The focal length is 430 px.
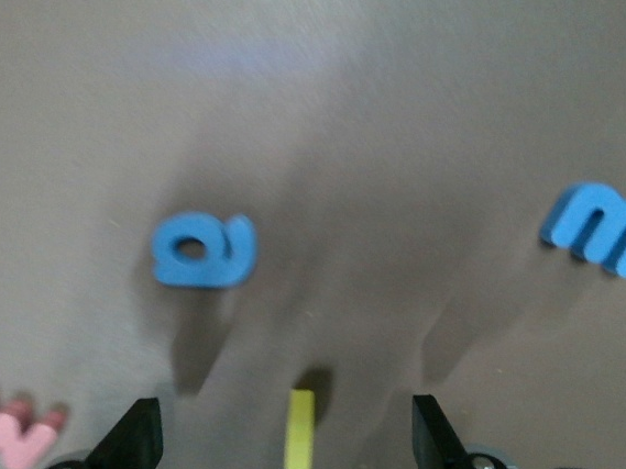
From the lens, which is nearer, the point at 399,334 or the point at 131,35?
the point at 131,35

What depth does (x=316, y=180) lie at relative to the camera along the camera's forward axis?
14.2 centimetres

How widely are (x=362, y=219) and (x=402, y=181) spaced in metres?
0.02

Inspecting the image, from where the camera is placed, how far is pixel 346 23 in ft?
0.43

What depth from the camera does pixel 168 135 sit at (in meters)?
0.14

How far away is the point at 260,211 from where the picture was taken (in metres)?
0.14

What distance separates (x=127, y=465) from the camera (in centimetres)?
11.9

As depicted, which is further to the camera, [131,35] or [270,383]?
[270,383]

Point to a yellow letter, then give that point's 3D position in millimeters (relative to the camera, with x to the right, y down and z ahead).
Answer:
(299, 431), at (-4, 66, 140)

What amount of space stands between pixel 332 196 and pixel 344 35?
5.0cm

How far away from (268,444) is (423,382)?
6.5 cm

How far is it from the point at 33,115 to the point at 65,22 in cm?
3.0

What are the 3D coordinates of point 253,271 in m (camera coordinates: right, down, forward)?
(-0.021, 0.013, 0.148)

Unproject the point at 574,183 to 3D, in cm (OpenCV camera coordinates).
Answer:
(8.9, -1.7, 14.3)

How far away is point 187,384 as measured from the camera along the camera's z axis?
15.8 centimetres

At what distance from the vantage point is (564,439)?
169mm

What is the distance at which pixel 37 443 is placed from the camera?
155mm

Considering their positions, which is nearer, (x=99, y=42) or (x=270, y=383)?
(x=99, y=42)
